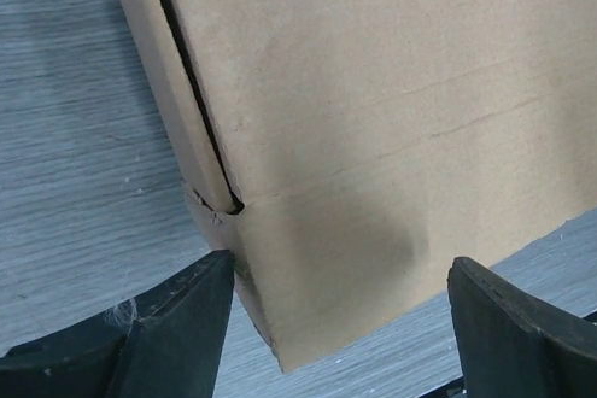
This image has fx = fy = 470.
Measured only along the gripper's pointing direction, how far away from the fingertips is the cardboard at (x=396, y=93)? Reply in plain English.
3.7 centimetres from the fingertips.
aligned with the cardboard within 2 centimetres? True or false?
false
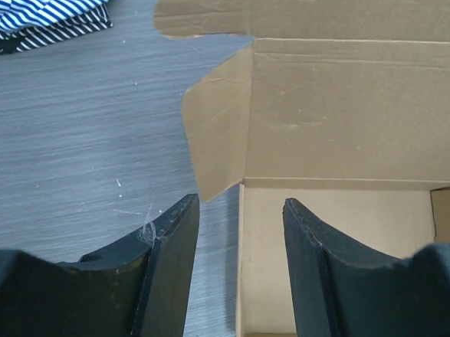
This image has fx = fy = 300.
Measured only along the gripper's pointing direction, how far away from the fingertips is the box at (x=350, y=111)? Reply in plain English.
9.5 centimetres from the fingertips.
